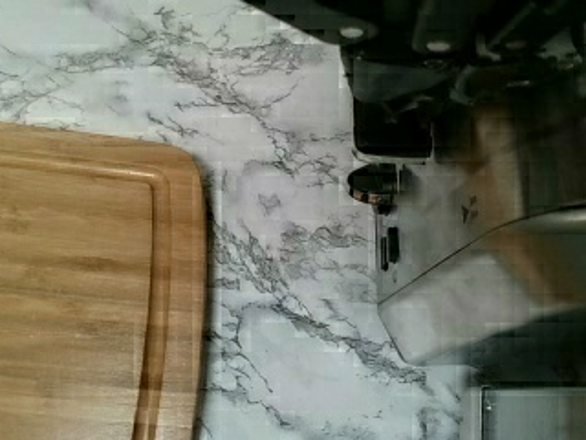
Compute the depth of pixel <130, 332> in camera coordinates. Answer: 27.1 centimeters.
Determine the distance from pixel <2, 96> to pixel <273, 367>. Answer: 21.3 centimeters.
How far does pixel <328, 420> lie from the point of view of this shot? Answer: 28.3 centimeters.
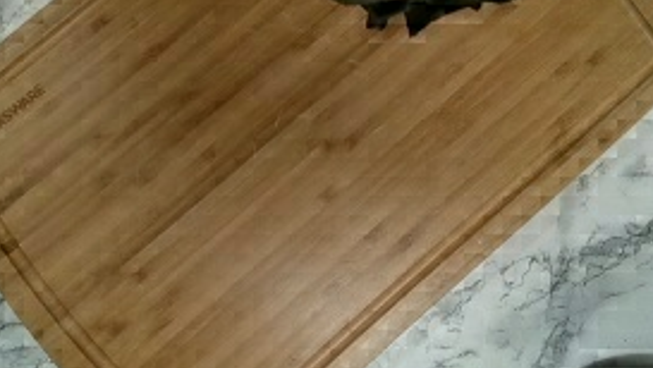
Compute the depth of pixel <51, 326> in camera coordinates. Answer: 43.1 centimeters.
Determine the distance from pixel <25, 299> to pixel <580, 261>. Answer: 33.2 centimeters.
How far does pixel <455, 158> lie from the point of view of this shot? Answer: 44.6 centimeters.
